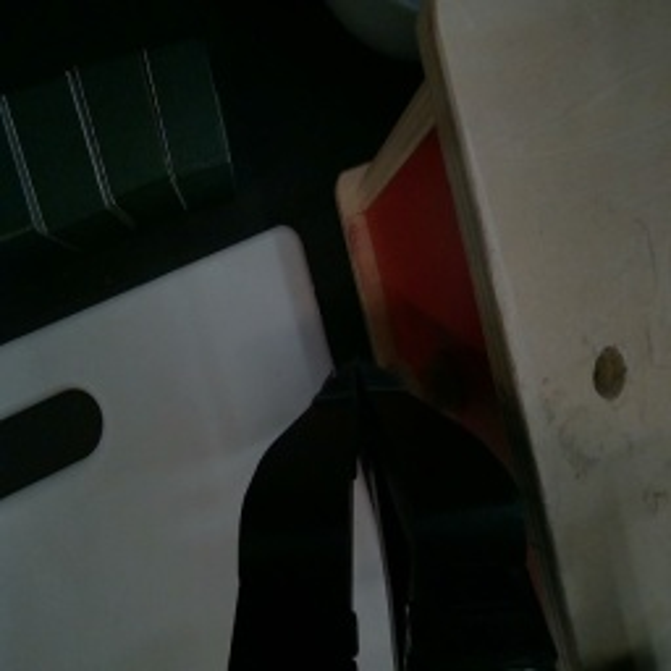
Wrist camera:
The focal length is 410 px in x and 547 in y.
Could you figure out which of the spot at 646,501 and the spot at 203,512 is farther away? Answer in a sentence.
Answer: Of the spot at 646,501 and the spot at 203,512, the more distant from the viewpoint is the spot at 203,512.
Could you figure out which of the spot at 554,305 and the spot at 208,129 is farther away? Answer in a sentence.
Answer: Of the spot at 554,305 and the spot at 208,129, the more distant from the viewpoint is the spot at 208,129.
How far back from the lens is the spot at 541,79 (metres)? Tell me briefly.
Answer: The spot at 541,79 sits 0.087 meters from the camera.
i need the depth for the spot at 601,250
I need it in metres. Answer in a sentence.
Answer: In this image, the depth of the spot at 601,250 is roughly 0.090 meters.
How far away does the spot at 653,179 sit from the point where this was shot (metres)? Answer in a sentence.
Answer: The z-distance from the camera to the spot at 653,179 is 0.093 meters.
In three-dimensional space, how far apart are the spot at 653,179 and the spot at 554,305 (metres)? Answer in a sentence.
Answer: The vector from the spot at 653,179 to the spot at 554,305 has a length of 0.035 meters.
